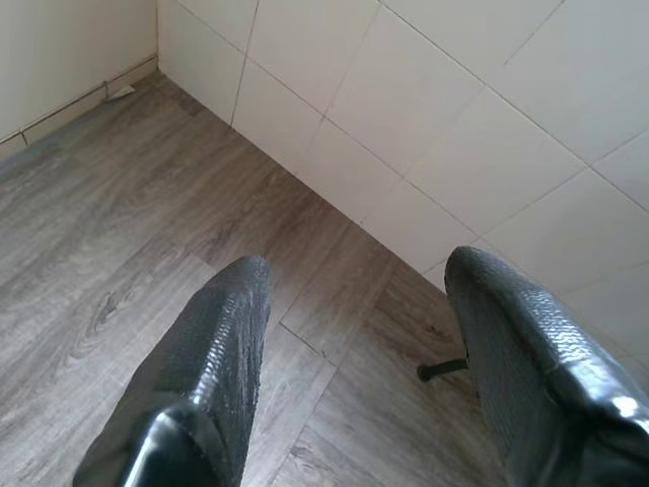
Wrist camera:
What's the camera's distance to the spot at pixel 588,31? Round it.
19 in.
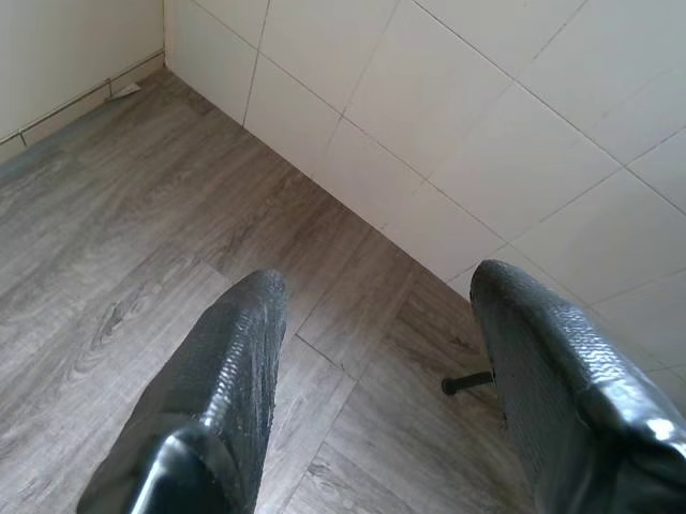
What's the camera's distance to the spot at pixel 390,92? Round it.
28 in.
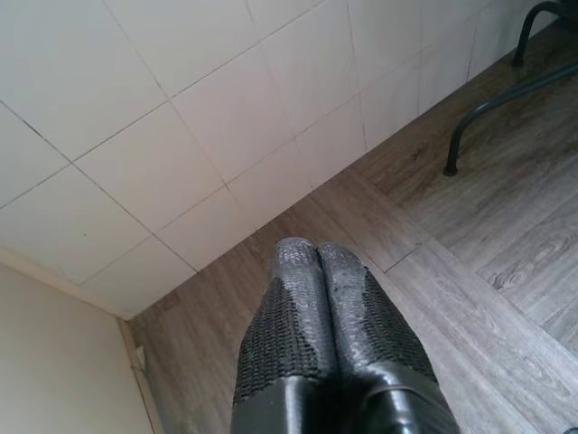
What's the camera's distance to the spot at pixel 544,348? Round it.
27 in.
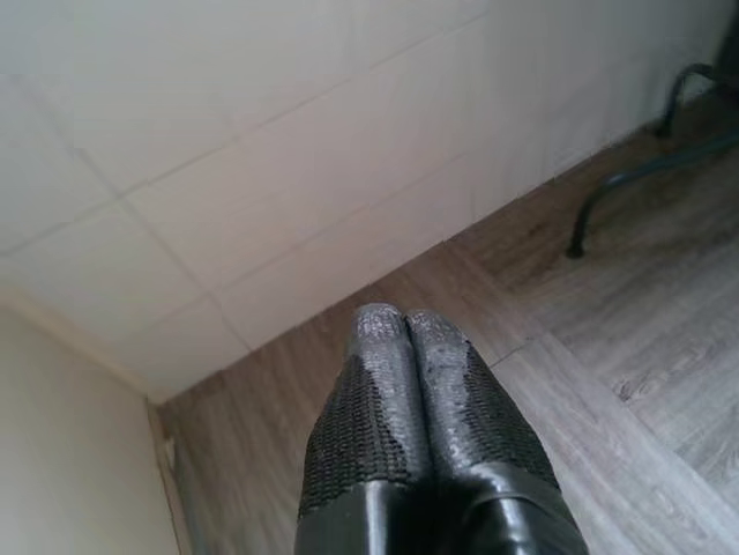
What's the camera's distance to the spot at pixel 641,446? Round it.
29 in.
